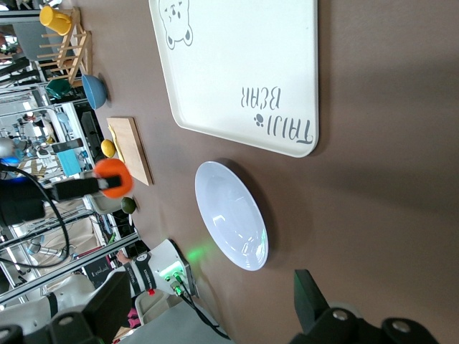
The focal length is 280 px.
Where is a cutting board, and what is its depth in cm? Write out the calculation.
Pixel: (125, 128)
Opposite edges: (119, 118), (148, 185)
Span in the image = √((148 - 119)² + (185 - 118)²) = 73 px
True span ≈ 25.8 cm
Depth = focal length · true span / span in the image = 280 · 25.8 / 73 = 99.0 cm
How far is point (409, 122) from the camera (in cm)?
24.4
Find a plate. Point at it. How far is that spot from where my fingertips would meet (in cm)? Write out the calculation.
Where the fingertips would meet: at (212, 274), depth ≈ 16.4 cm
Plate: at (230, 211), depth ≈ 56.0 cm
Forward = object depth - fingertip depth = 56.0 - 16.4 = 39.6 cm
Right of the fingertips ≈ 0.9 cm
Down from the fingertips ≈ 1.8 cm
Distance = √(forward² + right² + down²) = √(39.6² + 0.9² + 1.8²) = 39.7 cm
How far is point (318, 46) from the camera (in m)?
0.29
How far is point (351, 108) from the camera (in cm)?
28.5
